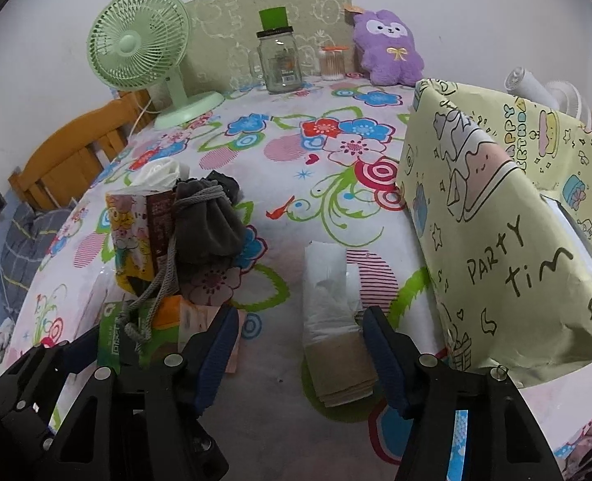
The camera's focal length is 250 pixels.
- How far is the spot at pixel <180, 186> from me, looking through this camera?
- 148 millimeters
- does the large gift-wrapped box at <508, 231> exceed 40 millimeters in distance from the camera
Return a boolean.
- True
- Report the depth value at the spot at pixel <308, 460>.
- 89 millimeters
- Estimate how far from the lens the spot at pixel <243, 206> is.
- 221 millimeters
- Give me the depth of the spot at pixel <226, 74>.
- 531 millimeters
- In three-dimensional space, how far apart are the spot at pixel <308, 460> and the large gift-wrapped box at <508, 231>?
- 128 millimeters
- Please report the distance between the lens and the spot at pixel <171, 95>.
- 453 millimeters
